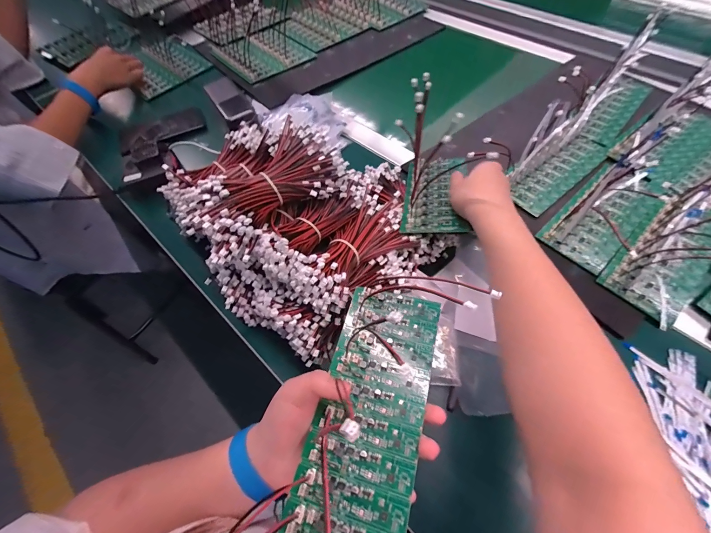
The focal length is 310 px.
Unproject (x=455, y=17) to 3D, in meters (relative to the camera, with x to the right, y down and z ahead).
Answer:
(0.243, -0.602, 0.745)

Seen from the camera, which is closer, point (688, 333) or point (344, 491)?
point (344, 491)

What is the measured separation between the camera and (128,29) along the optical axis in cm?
70.9

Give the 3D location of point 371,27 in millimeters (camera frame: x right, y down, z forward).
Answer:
(37, -546, 704)

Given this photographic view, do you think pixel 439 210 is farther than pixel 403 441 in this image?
Yes

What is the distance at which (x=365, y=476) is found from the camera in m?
0.22

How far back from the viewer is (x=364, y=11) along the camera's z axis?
2.361 ft

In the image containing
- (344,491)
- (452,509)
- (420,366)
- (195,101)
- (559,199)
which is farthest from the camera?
(195,101)

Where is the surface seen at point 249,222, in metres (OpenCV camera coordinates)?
(-0.104, -0.043, 0.300)

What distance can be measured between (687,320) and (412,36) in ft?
2.37

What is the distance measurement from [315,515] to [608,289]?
0.39 m

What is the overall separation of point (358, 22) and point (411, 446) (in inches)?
33.40

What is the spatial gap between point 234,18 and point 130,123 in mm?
363

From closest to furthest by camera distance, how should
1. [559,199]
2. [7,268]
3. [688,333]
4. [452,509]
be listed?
[452,509] < [688,333] < [559,199] < [7,268]

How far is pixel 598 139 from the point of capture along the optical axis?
0.49 metres

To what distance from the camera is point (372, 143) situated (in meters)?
0.57

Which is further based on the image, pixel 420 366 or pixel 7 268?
pixel 7 268

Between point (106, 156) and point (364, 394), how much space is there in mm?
699

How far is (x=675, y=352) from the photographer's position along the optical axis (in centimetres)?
33.5

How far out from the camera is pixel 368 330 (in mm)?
281

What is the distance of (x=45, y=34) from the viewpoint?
67.4 cm

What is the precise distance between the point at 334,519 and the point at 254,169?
0.34 metres

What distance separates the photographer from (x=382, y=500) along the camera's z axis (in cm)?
21.2
